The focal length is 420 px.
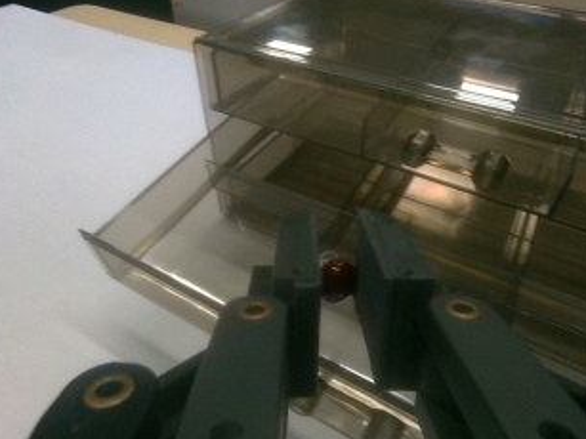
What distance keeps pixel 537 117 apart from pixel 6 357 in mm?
233

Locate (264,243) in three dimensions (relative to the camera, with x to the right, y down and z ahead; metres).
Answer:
(-0.016, 0.013, 0.233)

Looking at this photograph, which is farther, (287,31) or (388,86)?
(287,31)

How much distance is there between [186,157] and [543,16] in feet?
0.611

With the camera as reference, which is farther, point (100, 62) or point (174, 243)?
point (100, 62)

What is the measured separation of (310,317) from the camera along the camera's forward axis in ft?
0.240

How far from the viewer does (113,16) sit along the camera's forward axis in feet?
1.799

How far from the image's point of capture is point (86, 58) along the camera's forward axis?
0.424 m

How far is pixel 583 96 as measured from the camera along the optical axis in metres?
0.139

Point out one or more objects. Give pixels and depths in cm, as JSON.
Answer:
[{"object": "small dark-red bead", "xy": [336, 275], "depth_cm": 9.8}]

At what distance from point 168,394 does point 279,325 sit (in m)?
0.020

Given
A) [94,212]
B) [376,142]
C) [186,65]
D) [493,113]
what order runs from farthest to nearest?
[186,65] > [94,212] > [376,142] > [493,113]

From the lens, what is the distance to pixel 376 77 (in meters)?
0.150

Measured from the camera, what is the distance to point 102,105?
1.152ft

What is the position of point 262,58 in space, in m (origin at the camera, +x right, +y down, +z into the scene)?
(-0.012, -0.065, 0.166)

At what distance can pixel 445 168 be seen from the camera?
145 mm

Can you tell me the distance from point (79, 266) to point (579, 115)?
235mm

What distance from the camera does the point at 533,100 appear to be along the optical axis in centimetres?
13.7
